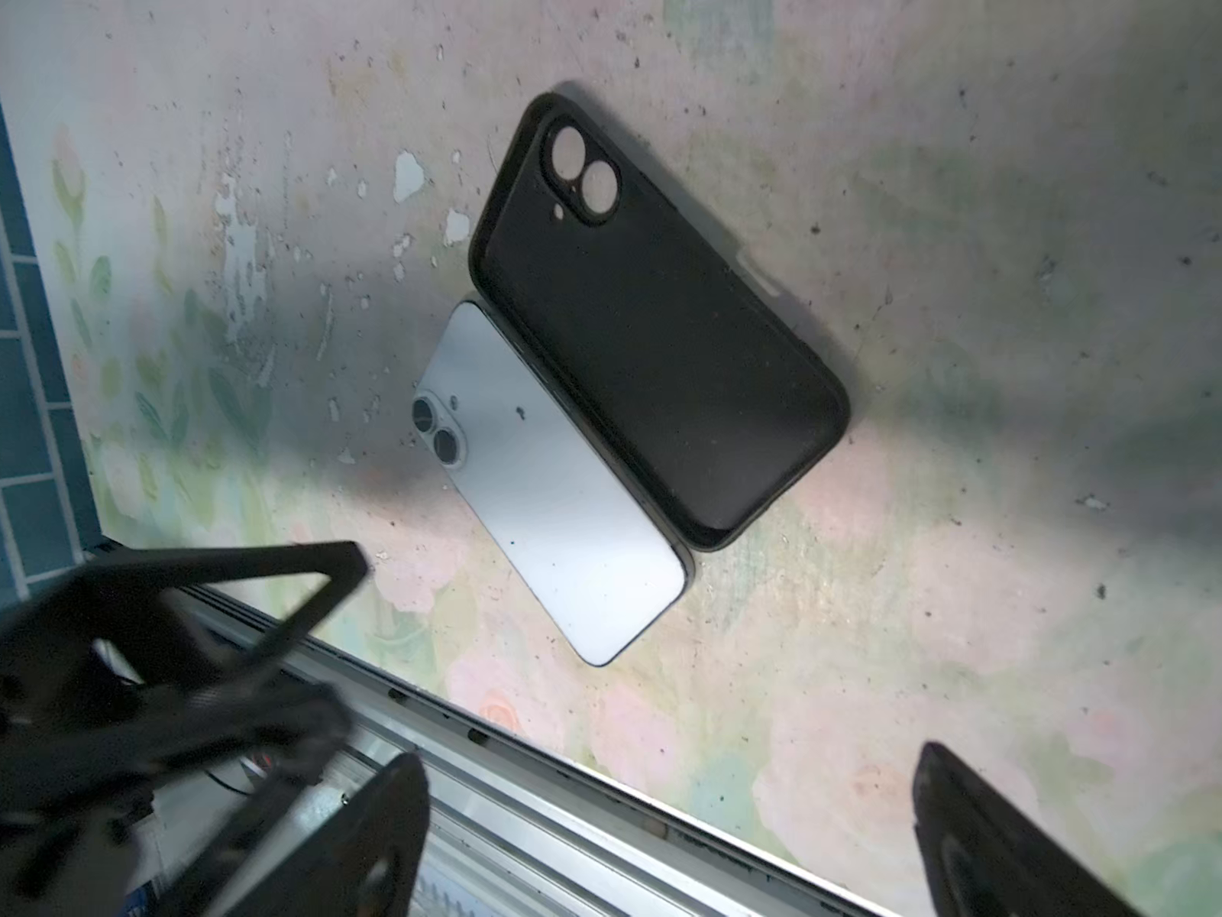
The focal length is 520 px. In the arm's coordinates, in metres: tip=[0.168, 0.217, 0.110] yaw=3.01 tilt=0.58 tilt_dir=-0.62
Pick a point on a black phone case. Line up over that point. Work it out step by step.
Black phone case: at (698, 387)
Going straight down, the gripper lands at: (800, 581)
Error right in the picture ≈ -0.037 m
Error up in the picture ≈ 0.062 m
Picture right, in the arm's axes = (cos(yaw), sin(yaw)) = (cos(3.01), sin(3.01)) = (-0.991, 0.131)
Picture up, in the arm's axes = (-sin(yaw), cos(yaw)) = (-0.131, -0.991)
Move = error right · picture right + error up · picture up = -0.037 · (-0.991, 0.131) + 0.062 · (-0.131, -0.991) = (0.029, -0.066) m
New position = tip + move = (0.168, 0.217) + (0.029, -0.066) = (0.197, 0.151) m
Distance to move = √(0.029² + (-0.066)²) = 0.072 m
Lined up before the move (within 0.02 m)? 0.072 ≥ 0.02, so no
